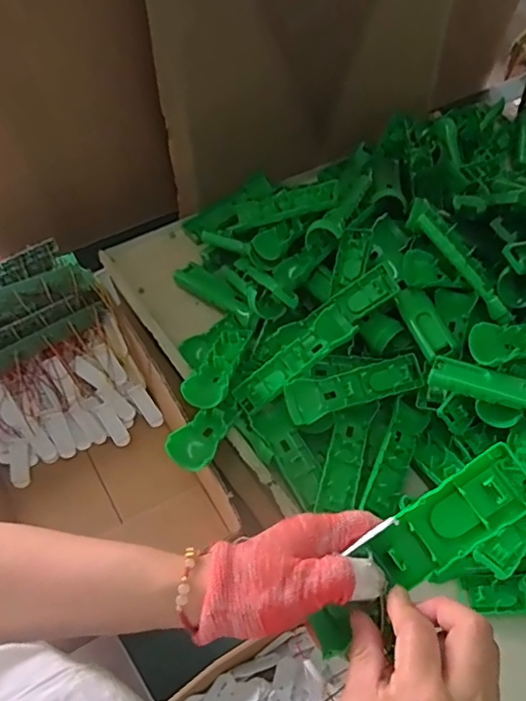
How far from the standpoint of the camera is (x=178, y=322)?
0.784 metres

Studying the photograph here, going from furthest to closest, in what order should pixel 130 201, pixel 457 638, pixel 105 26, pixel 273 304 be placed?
pixel 130 201 > pixel 105 26 > pixel 273 304 > pixel 457 638

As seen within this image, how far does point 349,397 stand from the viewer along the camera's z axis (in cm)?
61.4

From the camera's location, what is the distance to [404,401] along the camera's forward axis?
61.2 cm

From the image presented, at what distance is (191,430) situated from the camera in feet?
2.003

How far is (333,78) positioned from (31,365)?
0.547 metres

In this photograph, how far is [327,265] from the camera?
71.6cm

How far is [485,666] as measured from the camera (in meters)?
0.232

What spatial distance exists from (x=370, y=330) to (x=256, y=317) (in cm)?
14.8

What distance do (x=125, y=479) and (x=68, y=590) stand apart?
14.59 inches

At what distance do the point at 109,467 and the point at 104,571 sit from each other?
37.8 cm

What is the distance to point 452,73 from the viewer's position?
1.024m

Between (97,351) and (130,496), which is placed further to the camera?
(97,351)

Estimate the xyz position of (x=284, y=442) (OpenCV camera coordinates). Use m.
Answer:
(0.025, 0.108, 0.627)

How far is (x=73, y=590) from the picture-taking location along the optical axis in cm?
29.1

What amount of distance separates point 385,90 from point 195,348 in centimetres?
52.3

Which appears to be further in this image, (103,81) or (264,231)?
(103,81)

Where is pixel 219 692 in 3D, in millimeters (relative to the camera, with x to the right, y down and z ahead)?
(-41, 314, 476)

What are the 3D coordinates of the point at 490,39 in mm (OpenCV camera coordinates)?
(384, -510, 985)

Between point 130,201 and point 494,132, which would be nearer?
point 494,132

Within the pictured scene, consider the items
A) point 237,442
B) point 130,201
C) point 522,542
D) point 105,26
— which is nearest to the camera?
point 522,542

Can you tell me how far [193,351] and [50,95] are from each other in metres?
0.432

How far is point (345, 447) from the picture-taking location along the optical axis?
62.0 centimetres
